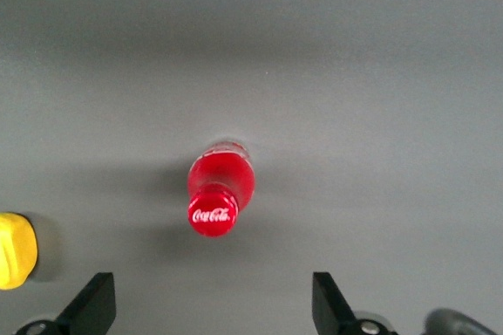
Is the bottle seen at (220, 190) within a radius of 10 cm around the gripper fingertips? Yes.
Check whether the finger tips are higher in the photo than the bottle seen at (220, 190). No.
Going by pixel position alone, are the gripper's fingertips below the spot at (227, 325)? No.
